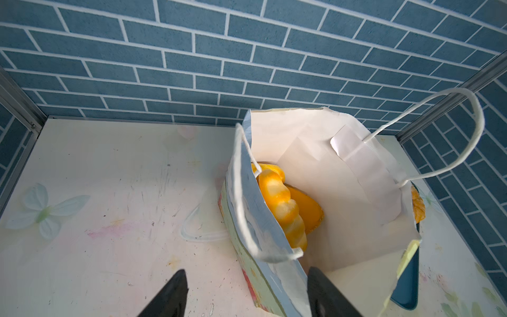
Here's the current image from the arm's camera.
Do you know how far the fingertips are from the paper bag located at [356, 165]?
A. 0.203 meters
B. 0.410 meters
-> A. 0.203 meters
